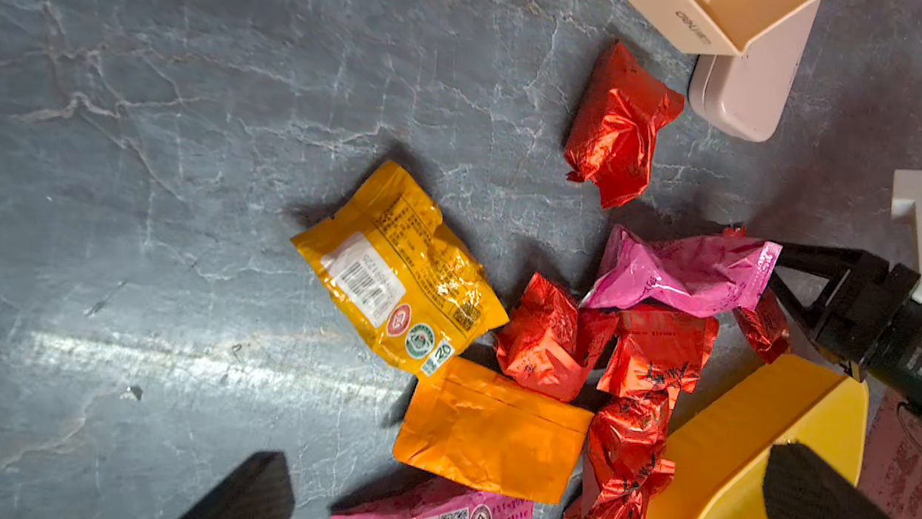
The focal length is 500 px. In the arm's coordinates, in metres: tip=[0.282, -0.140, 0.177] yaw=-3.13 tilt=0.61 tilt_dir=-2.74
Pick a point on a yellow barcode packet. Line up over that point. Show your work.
Yellow barcode packet: pixel (393, 263)
Going straight down, the gripper lands at: (346, 245)
Offset right in the picture ≈ 0.018 m
Offset up in the picture ≈ -0.010 m
Picture right, in the arm's axes = (cos(yaw), sin(yaw)) = (cos(-3.13), sin(-3.13)) = (-1.000, -0.012)
Picture up, in the arm's axes = (-sin(yaw), cos(yaw)) = (0.012, -1.000)
Move = offset right × picture right + offset up × picture up = 0.018 × (-1.000, -0.012) + (-0.010) × (0.012, -1.000) = (-0.018, 0.010) m
New position = tip + move = (0.282, -0.140) + (-0.018, 0.010) = (0.264, -0.130) m
Distance to move = √((-0.018)² + 0.010²) = 0.021 m
Lined up to begin with (within 0.02 m)? 0.021 ≥ 0.02, so no
